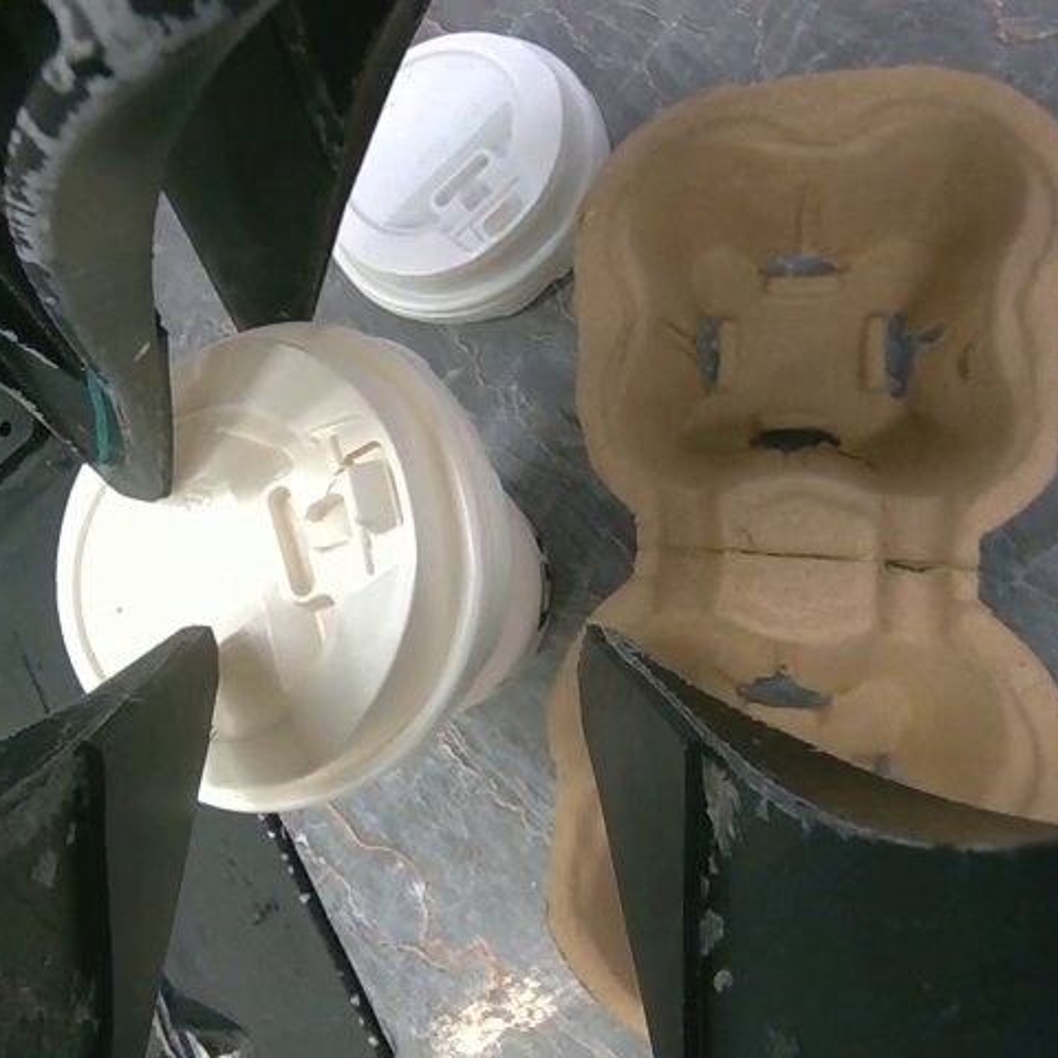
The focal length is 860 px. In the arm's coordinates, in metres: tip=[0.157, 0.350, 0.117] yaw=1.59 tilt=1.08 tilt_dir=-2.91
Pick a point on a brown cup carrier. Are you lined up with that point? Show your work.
Brown cup carrier: pixel (827, 263)
Spot straight below the gripper: (399, 651)
Error right in the picture ≈ 0.083 m
Error up in the picture ≈ 0.100 m
Picture right, in the arm's axes = (cos(yaw), sin(yaw)) = (cos(1.59), sin(1.59)) = (-0.019, 1.000)
Picture up, in the arm's axes = (-sin(yaw), cos(yaw)) = (-1.000, -0.019)
Move = error right * picture right + error up * picture up = 0.083 * (-0.019, 1.000) + 0.100 * (-1.000, -0.019) = (-0.102, 0.081) m
Target = tip + move = (0.157, 0.350) + (-0.102, 0.081) = (0.055, 0.431) m
Distance to move = sqrt((-0.102)^2 + 0.081^2) = 0.130 m
Lined up (within 0.02 m)? 0.130 >= 0.02, so no
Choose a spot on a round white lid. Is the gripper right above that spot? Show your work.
Round white lid: pixel (486, 155)
Spot straight below the gripper: (399, 651)
Error right in the picture ≈ -0.005 m, after correcting for the viewing angle (in raw pixels, the point is right of the landing spot)
Error up in the picture ≈ 0.144 m
Picture right, in the arm's axes = (cos(yaw), sin(yaw)) = (cos(1.59), sin(1.59)) = (-0.019, 1.000)
Picture up, in the arm's axes = (-sin(yaw), cos(yaw)) = (-1.000, -0.019)
Move = error right * picture right + error up * picture up = -0.005 * (-0.019, 1.000) + 0.144 * (-1.000, -0.019) = (-0.144, -0.008) m
Target = tip + move = (0.157, 0.350) + (-0.144, -0.008) = (0.013, 0.342) m
Distance to move = sqrt((-0.144)^2 + (-0.008)^2) = 0.144 m
Lined up (within 0.02 m)? 0.144 >= 0.02, so no
